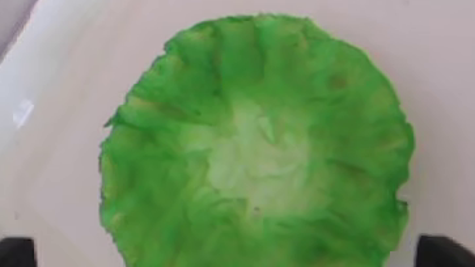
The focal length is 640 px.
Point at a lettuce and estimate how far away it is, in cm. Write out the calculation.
Location: (258, 174)
Edges: (126, 97), (387, 256)
Size in the image = sqrt((387 - 126)^2 + (256 - 97)^2) = 306 px
Actual size: about 11.7 cm
Depth = focal length * actual size / size in the image = 640 * 11.7 / 306 = 24.5 cm
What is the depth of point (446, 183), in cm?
22.5
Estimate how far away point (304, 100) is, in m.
0.229
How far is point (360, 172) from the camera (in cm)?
21.5
